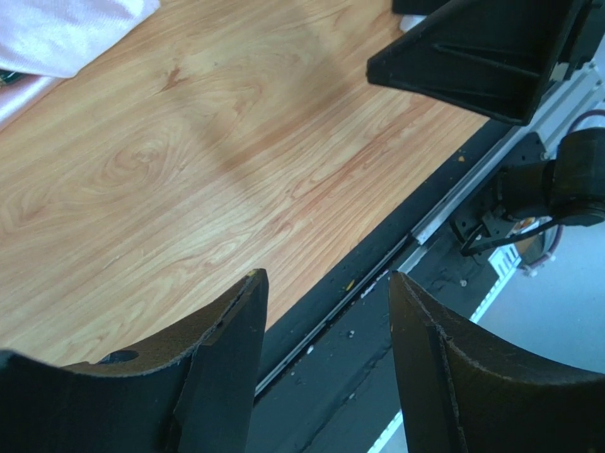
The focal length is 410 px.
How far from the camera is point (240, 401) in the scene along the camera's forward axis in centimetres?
10.8

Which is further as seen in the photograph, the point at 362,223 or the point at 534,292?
the point at 534,292

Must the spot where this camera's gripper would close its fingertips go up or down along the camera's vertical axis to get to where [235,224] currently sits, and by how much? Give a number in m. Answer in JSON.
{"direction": "up", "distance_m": 0.022}

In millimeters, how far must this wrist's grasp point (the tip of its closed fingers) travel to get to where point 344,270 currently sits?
236

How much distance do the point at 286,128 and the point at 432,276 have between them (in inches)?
8.46

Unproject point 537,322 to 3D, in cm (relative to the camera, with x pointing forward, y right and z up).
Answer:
(50.2, 30.1, -12.3)

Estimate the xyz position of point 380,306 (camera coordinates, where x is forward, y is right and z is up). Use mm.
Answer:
(394, 77, -78)

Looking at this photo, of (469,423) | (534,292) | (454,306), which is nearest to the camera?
(469,423)

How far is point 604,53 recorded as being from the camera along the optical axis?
58.9 centimetres

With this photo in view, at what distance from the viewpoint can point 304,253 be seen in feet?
1.192

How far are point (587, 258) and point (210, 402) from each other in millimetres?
645

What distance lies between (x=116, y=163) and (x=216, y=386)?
255mm

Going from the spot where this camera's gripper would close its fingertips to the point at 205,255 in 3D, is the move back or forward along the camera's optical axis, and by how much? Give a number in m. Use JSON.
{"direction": "forward", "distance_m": 0.175}

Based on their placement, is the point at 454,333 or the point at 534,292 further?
the point at 534,292

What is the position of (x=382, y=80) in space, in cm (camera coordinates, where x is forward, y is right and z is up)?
(20.1, 4.0, 7.3)

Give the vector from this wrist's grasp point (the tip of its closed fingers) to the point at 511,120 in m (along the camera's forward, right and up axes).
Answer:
(0.038, 0.090, 0.071)

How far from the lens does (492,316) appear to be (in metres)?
0.463

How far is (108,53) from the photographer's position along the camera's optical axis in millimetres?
301

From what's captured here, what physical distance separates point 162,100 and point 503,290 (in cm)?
41.8

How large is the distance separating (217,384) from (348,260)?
1.002 feet

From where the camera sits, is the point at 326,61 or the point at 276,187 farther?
the point at 326,61

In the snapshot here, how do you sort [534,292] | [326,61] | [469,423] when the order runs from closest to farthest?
1. [469,423]
2. [326,61]
3. [534,292]

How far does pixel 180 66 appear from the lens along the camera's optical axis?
323 mm

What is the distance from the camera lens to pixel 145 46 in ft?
1.024

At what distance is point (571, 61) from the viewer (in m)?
0.182

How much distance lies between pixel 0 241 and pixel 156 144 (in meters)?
0.116

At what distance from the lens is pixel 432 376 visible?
8.5 cm
